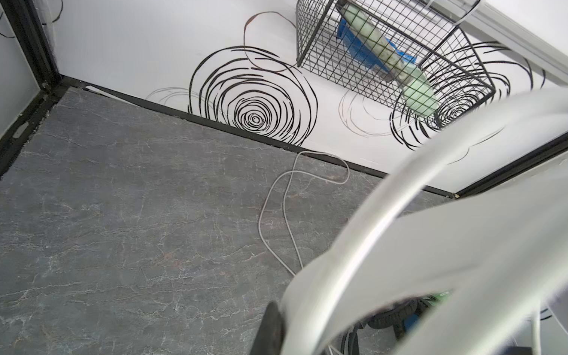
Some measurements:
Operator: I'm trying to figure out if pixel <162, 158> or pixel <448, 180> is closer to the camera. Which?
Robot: pixel <162, 158>
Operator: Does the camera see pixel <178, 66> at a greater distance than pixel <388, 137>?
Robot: no
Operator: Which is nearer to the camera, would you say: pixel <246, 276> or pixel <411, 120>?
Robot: pixel <246, 276>
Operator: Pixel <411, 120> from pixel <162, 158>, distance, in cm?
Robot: about 59.7 cm
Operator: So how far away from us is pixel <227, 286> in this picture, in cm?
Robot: about 44.7 cm
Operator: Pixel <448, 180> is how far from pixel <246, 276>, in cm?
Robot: about 72.6 cm
